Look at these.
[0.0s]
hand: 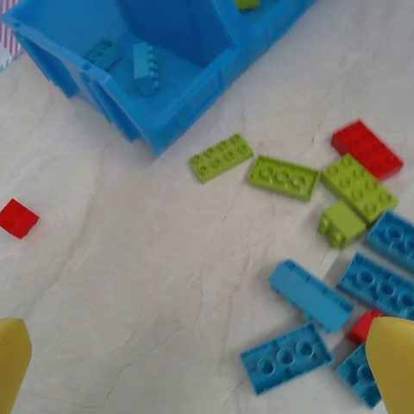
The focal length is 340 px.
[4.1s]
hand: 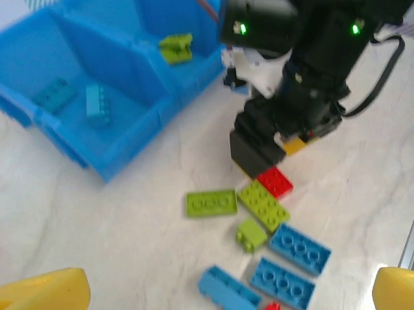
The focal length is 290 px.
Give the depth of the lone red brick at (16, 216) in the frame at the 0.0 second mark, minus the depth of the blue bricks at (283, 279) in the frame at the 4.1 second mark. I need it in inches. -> 2.5 in
